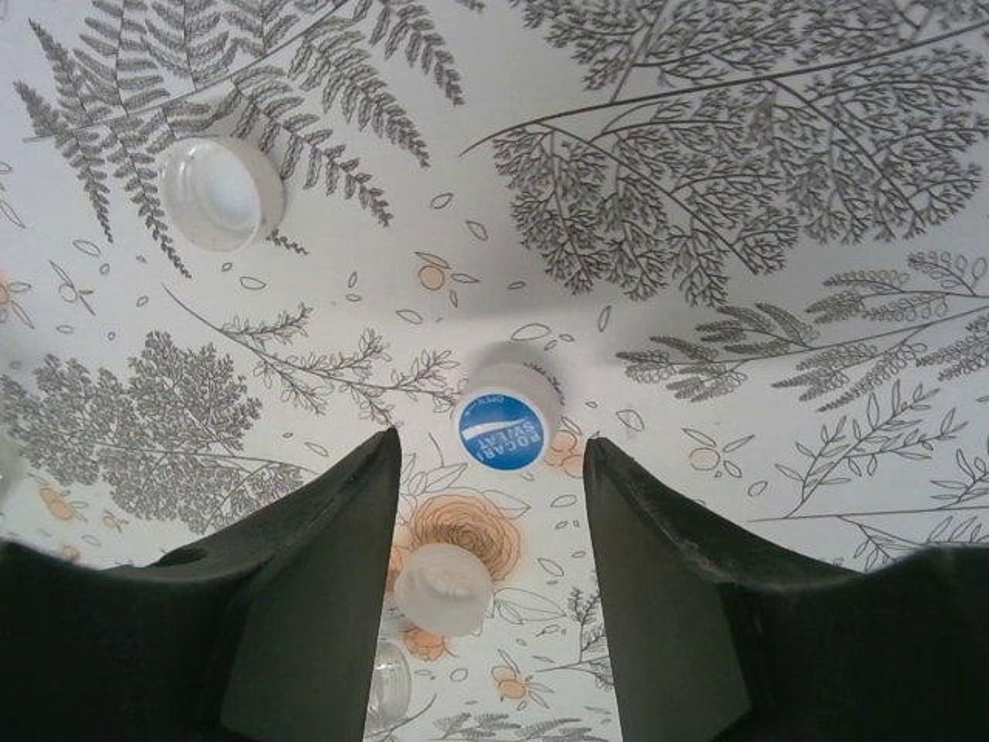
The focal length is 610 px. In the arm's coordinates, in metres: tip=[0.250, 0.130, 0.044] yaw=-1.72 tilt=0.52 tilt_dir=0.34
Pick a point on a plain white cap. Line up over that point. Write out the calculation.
Plain white cap: pixel (221, 189)
Going straight down, the gripper lands at: (509, 410)
Error right in the picture ≈ -0.087 m
Error up in the picture ≈ 0.054 m
Picture right, in the arm's axes = (cos(yaw), sin(yaw)) = (cos(-1.72), sin(-1.72)) = (-0.149, -0.989)
Picture up, in the arm's axes = (-sin(yaw), cos(yaw)) = (0.989, -0.149)
Move = error right × picture right + error up × picture up = -0.087 × (-0.149, -0.989) + 0.054 × (0.989, -0.149) = (0.066, 0.078) m
Target = tip + move = (0.250, 0.130) + (0.066, 0.078) = (0.316, 0.208) m
Distance to move = √(0.066² + 0.078²) = 0.102 m
Lined up to begin with (within 0.02 m)? 0.102 ≥ 0.02, so no
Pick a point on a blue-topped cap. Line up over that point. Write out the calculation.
Blue-topped cap: pixel (509, 422)
Going straight down, the gripper lands at: (509, 410)
Error right in the picture ≈ 0.000 m
Error up in the picture ≈ -0.004 m
Picture right, in the arm's axes = (cos(yaw), sin(yaw)) = (cos(-1.72), sin(-1.72)) = (-0.149, -0.989)
Picture up, in the arm's axes = (-sin(yaw), cos(yaw)) = (0.989, -0.149)
Move = error right × picture right + error up × picture up = 0.000 × (-0.149, -0.989) + (-0.004) × (0.989, -0.149) = (-0.004, 0.001) m
Target = tip + move = (0.250, 0.130) + (-0.004, 0.001) = (0.246, 0.131) m
Distance to move = √((-0.004)² + 0.001²) = 0.004 m
Lined up to begin with (within 0.02 m)? 0.004 < 0.02, so yes
